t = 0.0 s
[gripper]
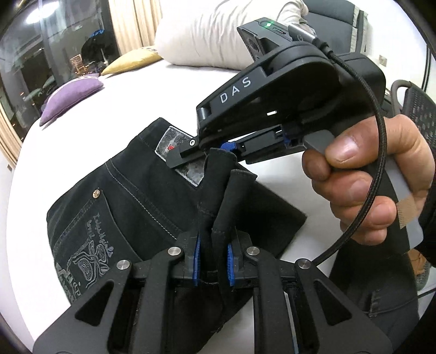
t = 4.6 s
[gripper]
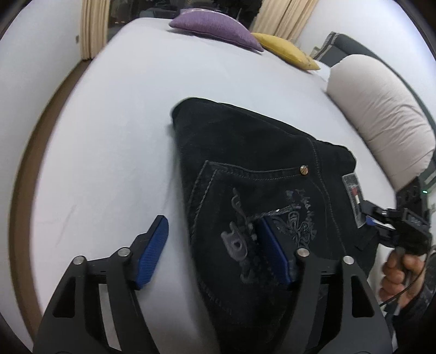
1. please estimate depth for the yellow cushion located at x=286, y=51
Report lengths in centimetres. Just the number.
67.2
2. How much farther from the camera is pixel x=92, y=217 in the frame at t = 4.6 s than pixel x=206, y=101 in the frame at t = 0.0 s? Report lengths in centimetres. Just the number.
3.0
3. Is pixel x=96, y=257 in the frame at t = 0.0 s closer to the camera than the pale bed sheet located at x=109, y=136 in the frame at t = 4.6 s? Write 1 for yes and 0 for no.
1
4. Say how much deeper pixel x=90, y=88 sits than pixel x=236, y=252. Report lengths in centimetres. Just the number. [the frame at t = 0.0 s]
50.4
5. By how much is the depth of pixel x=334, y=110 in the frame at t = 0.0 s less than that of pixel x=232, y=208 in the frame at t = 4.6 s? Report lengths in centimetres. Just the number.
6.7
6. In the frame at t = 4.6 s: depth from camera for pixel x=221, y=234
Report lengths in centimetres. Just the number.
12.6
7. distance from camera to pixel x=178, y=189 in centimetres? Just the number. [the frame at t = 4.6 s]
17.3
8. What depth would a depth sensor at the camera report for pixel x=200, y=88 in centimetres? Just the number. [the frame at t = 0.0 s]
44.5
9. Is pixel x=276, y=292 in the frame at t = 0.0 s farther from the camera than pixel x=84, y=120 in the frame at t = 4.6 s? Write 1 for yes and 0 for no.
0
